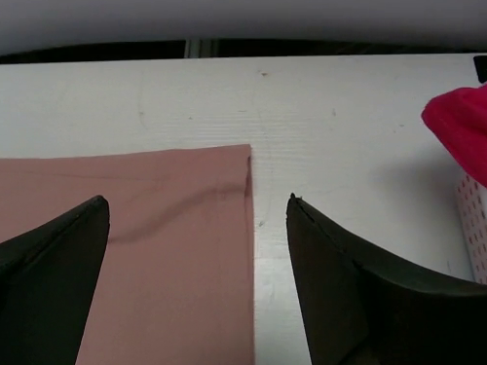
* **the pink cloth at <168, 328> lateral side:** left
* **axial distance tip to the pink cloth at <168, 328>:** 1 cm
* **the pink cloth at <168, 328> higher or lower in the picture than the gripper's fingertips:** lower
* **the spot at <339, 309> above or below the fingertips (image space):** below
